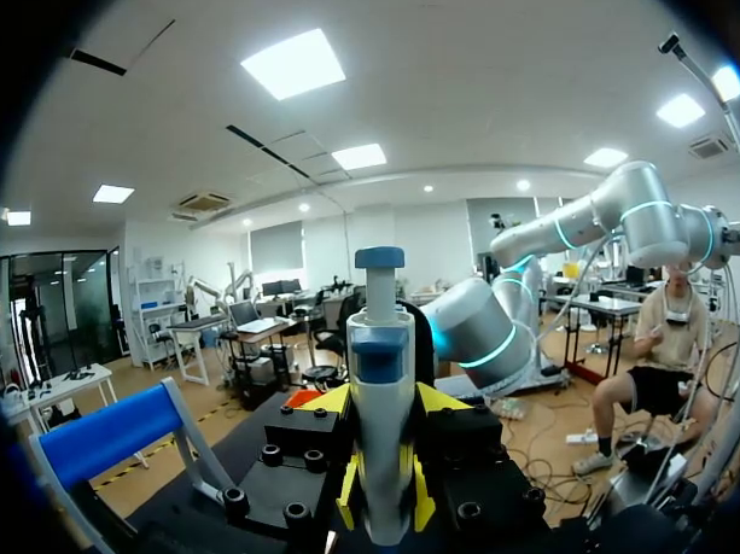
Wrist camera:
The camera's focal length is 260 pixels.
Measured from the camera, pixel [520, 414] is 1420 mm away.
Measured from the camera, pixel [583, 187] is 3452 mm away.
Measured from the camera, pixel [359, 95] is 1769 mm away.
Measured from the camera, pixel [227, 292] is 2984 mm away.
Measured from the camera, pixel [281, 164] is 2948 mm away.
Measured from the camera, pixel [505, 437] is 1262 mm away.
